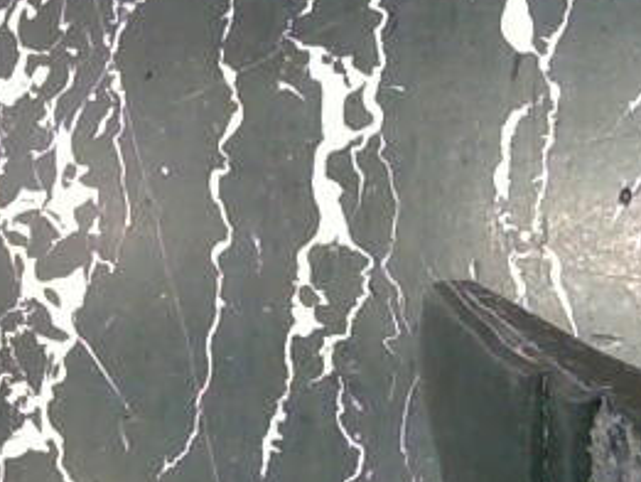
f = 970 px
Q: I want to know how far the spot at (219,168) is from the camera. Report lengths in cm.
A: 31.3
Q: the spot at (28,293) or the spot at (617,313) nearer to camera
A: spot at (617,313)
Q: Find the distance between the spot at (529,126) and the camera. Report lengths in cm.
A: 28.0
